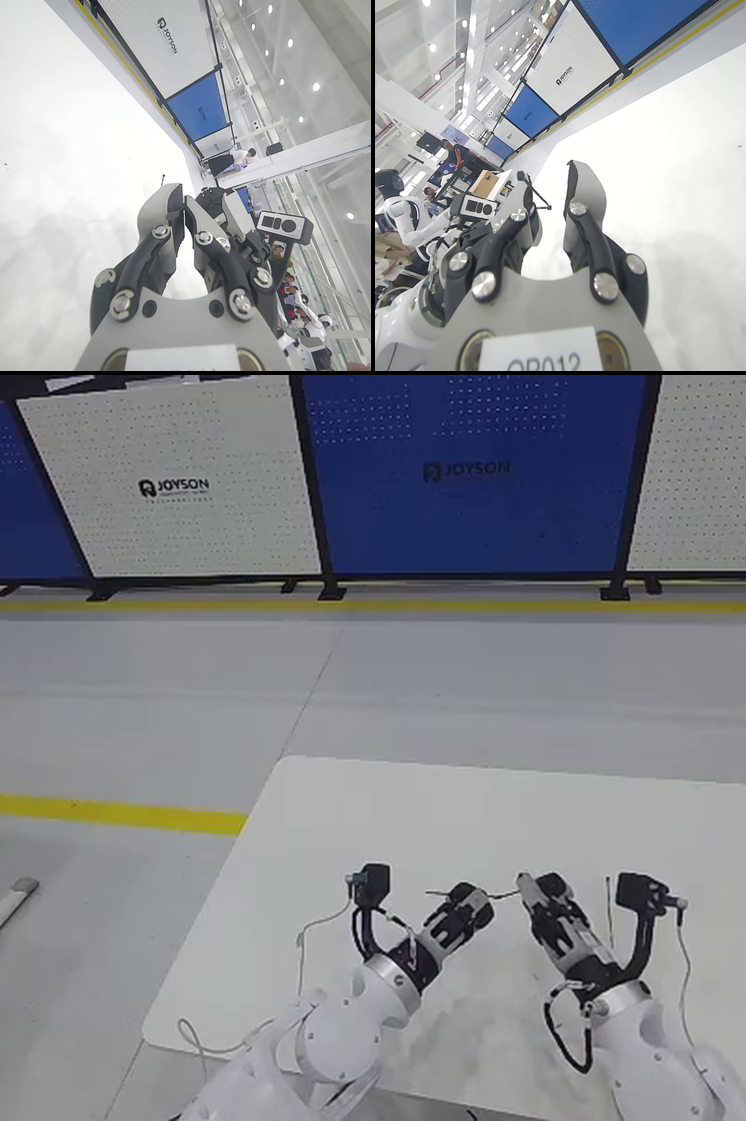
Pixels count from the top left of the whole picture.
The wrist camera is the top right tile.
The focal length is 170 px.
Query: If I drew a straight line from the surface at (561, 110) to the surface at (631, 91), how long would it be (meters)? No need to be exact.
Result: 1.5 metres
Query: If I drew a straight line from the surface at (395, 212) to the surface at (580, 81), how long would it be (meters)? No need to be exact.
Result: 2.7 metres
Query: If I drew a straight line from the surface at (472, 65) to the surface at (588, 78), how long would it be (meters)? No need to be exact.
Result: 4.1 metres
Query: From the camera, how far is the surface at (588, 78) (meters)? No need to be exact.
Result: 2.2 metres
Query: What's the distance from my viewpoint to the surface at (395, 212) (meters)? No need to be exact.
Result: 1.2 metres
